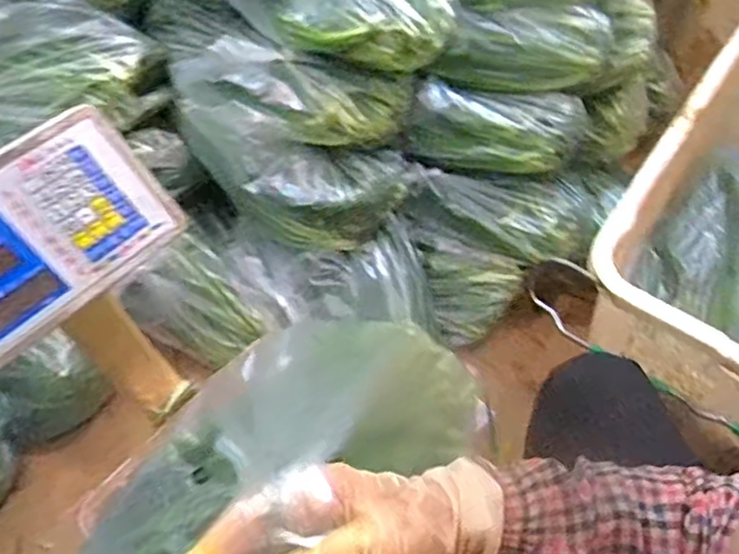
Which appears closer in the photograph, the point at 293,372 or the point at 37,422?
the point at 293,372

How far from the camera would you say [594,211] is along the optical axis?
1058 mm

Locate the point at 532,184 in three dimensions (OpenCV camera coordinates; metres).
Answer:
(0.267, -0.151, 1.025)

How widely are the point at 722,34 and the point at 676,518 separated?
143.7 centimetres

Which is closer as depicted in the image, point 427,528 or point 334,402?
point 427,528

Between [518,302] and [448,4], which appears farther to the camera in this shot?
[518,302]

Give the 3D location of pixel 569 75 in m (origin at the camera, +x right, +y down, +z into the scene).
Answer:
(0.317, -0.319, 0.987)

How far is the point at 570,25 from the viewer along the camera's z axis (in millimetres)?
972

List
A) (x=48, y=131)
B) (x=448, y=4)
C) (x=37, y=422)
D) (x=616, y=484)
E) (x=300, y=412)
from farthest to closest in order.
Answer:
(x=37, y=422)
(x=448, y=4)
(x=48, y=131)
(x=300, y=412)
(x=616, y=484)

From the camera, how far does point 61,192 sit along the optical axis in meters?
0.645

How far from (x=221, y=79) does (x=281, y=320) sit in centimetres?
35.1

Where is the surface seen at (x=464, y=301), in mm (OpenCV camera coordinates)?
(157, 40, 1046)

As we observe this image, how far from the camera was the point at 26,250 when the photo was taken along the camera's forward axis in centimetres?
64.0

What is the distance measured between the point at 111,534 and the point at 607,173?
95.2cm

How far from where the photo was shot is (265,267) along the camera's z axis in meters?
1.021

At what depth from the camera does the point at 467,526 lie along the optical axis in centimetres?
33.0

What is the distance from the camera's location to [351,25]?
35.65 inches

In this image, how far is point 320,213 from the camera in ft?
2.989

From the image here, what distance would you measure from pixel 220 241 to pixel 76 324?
0.340 metres

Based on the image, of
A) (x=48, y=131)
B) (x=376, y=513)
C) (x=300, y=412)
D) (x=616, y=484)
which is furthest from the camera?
(x=48, y=131)

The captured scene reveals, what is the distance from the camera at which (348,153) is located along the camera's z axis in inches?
38.15

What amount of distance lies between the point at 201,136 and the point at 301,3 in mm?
244

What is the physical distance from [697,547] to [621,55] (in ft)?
2.854
